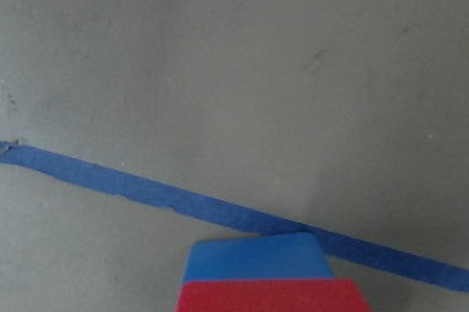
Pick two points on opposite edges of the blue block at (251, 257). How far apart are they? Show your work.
Actual span ≈ 4.8 cm
Opposite edges: (189, 259), (324, 255)
Span in pixels = sqrt((324 - 189)^2 + (259 - 255)^2) = 135 px
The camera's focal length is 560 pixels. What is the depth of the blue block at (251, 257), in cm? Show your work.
Depth = focal length * actual span / span in pixels = 560 * 4.8 / 135 = 19.9 cm
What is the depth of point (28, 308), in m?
0.229
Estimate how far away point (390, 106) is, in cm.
20.6
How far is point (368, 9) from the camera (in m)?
0.197
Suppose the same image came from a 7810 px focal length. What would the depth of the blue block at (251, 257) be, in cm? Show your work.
Depth = focal length * actual span / span in pixels = 7810 * 4.8 / 135 = 277.7 cm
